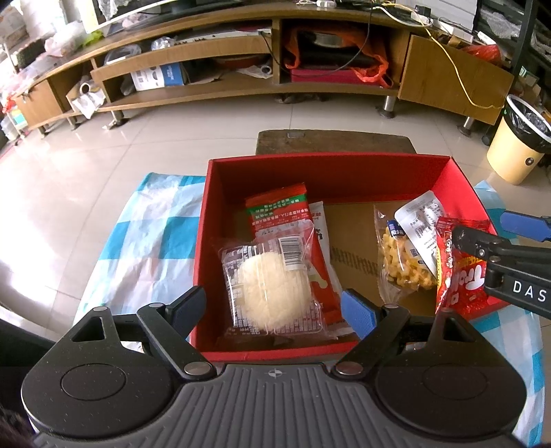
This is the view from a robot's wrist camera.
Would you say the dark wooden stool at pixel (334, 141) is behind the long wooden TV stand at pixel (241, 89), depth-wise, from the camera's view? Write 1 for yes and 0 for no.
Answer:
0
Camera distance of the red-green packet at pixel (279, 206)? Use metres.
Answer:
Depth: 0.244 m.
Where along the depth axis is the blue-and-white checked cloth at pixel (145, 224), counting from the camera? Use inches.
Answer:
Looks like 11.1 in.
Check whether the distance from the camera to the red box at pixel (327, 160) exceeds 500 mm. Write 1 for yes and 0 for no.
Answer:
0
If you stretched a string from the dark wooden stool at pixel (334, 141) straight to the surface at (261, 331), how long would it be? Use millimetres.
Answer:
About 330 mm, straight-line.
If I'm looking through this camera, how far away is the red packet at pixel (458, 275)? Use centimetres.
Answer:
Its depth is about 18.8 cm.
